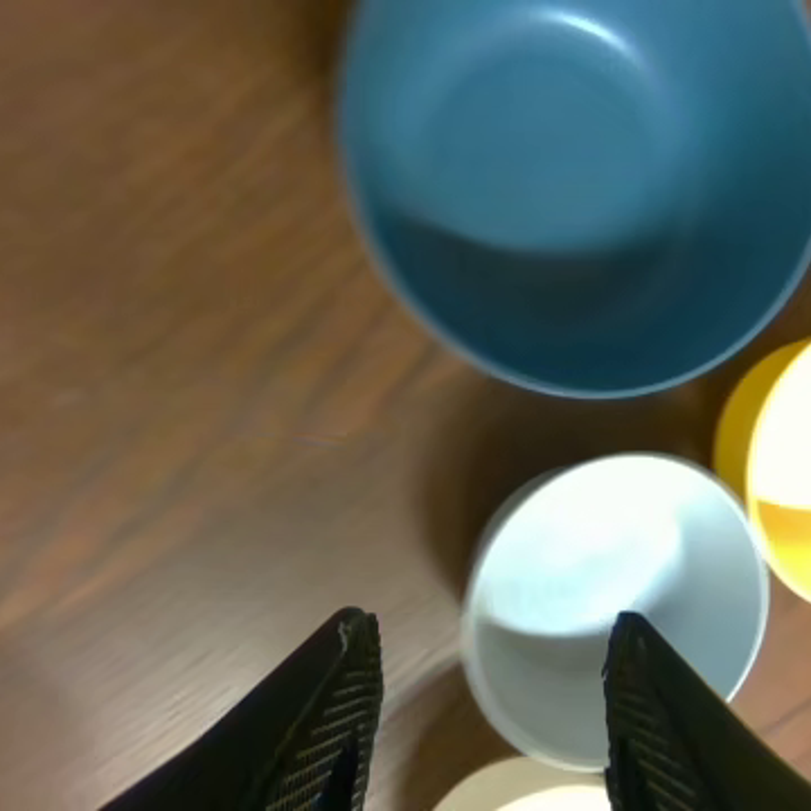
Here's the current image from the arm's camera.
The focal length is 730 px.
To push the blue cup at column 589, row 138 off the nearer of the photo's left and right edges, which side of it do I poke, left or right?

left

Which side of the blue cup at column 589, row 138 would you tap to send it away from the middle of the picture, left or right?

left

